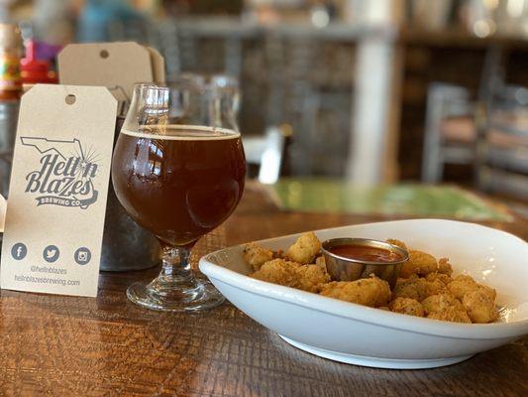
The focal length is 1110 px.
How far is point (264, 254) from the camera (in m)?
0.776
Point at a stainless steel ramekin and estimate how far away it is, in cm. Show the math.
Pixel: (362, 266)
Edge pixels: (325, 258), (407, 260)
Apparent size = sqrt((407 - 325)**2 + (260 - 258)**2) = 82 px
Actual size ~ 5.5 cm
Distance from the camera = focal length * actual size / apparent size = 1110 * 5.5 / 82 = 74.5 cm
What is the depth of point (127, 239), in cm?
86.0
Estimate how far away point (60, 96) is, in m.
0.830
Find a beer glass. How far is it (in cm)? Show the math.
Pixel: (177, 184)
Edge pixels: (177, 82), (177, 311)
Apparent size = 311 - 82 = 229 px
Actual size ~ 16.0 cm
Distance from the camera = focal length * actual size / apparent size = 1110 * 16.0 / 229 = 77.6 cm
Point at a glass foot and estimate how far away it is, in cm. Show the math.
Pixel: (175, 296)
Edge pixels: (127, 294), (224, 298)
Apparent size = sqrt((224 - 127)**2 + (298 - 294)**2) = 97 px
Actual size ~ 7.0 cm
Distance from the camera = focal length * actual size / apparent size = 1110 * 7.0 / 97 = 80.1 cm
